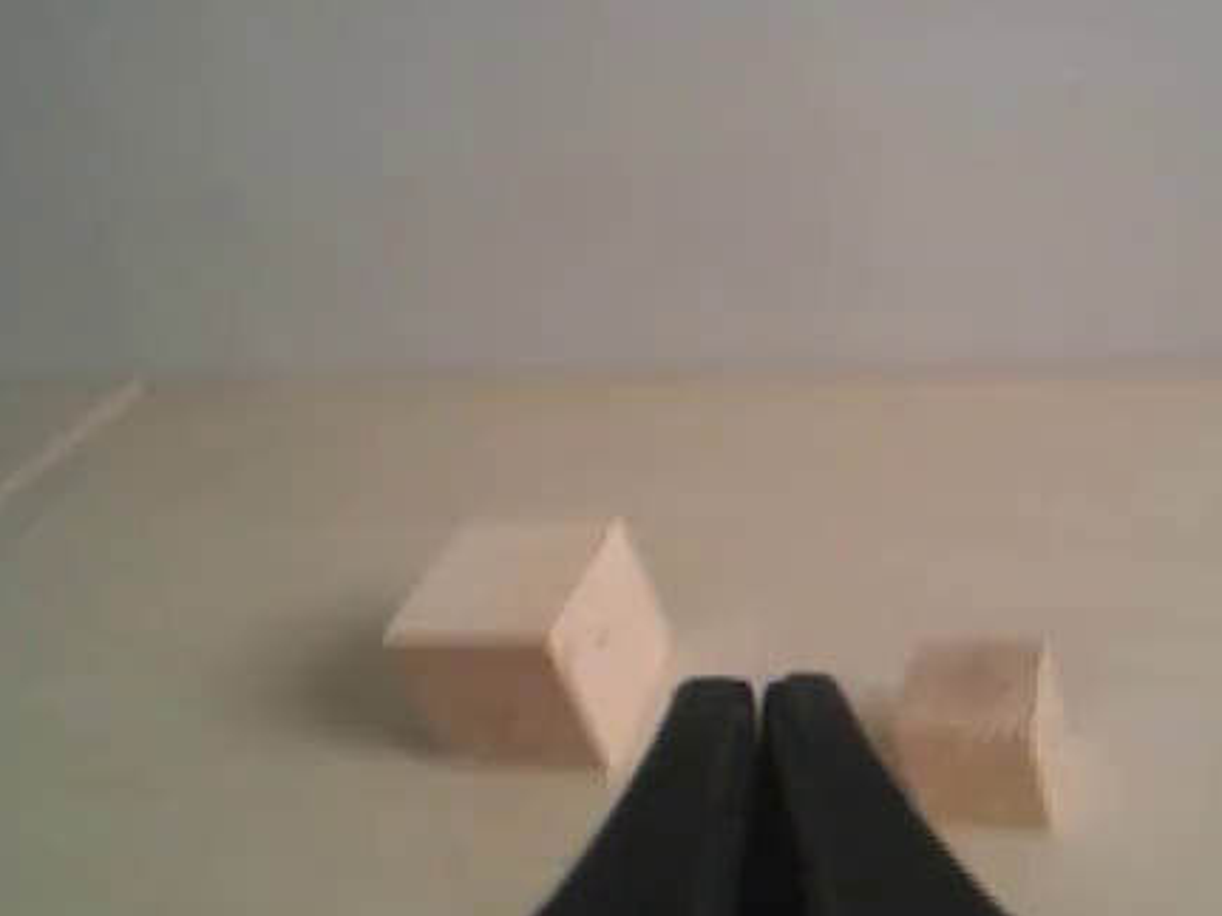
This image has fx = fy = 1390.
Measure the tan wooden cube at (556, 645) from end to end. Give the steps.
Actual span ≈ 12.6 cm
Endpoints: (387, 645), (667, 645)
Apparent span = 667 − 387 = 280 px
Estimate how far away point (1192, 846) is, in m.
0.478
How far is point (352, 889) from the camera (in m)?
0.561
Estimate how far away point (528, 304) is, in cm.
90.0
